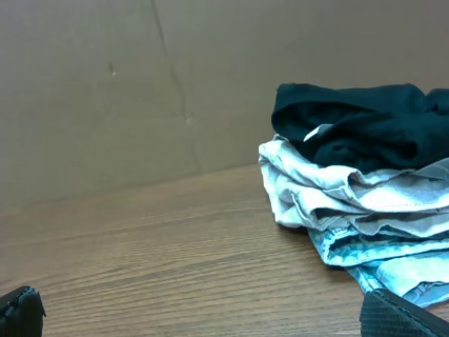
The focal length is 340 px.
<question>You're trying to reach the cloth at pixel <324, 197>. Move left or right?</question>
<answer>right</answer>
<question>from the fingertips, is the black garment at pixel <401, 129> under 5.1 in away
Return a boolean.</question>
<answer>false</answer>
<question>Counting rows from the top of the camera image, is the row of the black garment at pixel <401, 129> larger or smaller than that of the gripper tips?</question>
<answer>smaller</answer>
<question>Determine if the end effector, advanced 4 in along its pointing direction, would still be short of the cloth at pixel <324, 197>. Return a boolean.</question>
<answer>true</answer>
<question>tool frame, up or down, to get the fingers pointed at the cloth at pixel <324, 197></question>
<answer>down</answer>
